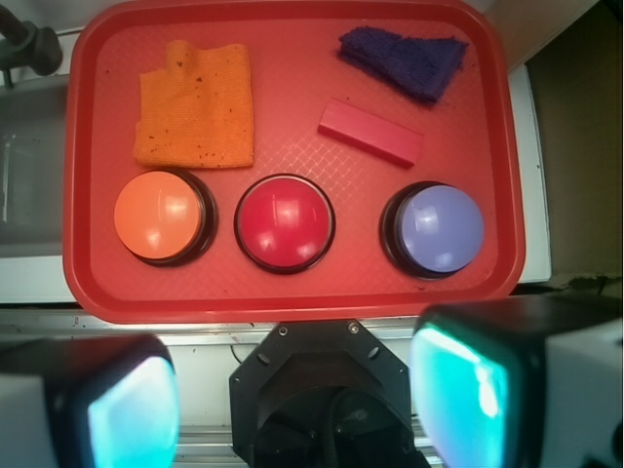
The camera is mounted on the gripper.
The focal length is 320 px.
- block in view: true
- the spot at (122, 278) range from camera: 32.6 cm
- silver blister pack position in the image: not in this picture
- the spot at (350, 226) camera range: 32.9 cm
